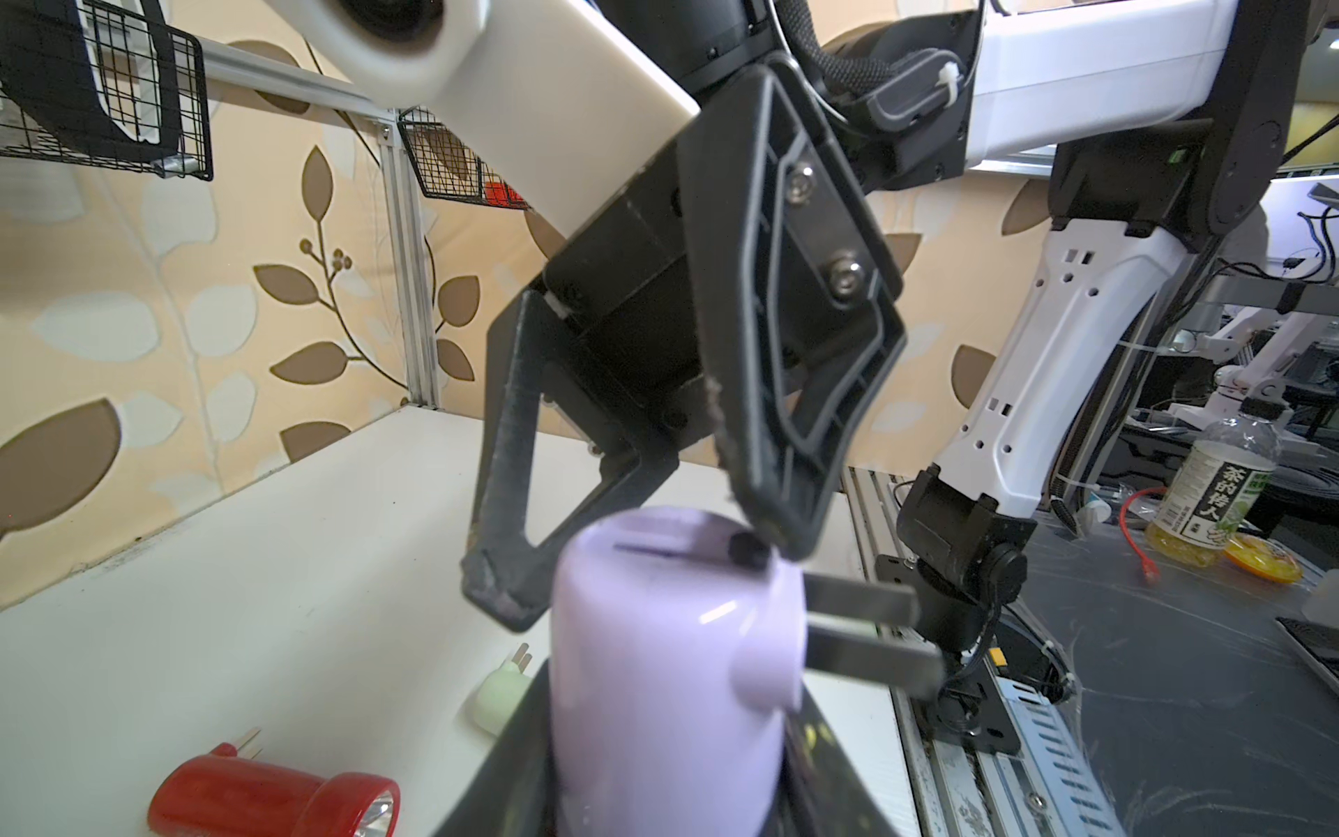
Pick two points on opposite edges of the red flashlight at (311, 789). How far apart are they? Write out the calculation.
Real size ≈ 12.8 cm
Edges: (157, 789), (398, 789)
Apparent size = 398 - 157 = 241 px
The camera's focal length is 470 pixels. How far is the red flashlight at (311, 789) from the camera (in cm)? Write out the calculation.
Depth = focal length · real size / apparent size = 470 · 12.8 / 241 = 25.0 cm
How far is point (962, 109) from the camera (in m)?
0.215
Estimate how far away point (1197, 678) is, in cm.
41.3
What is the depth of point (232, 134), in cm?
50.8
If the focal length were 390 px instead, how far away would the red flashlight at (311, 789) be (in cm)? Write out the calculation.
Depth = focal length · real size / apparent size = 390 · 12.8 / 241 = 20.7 cm
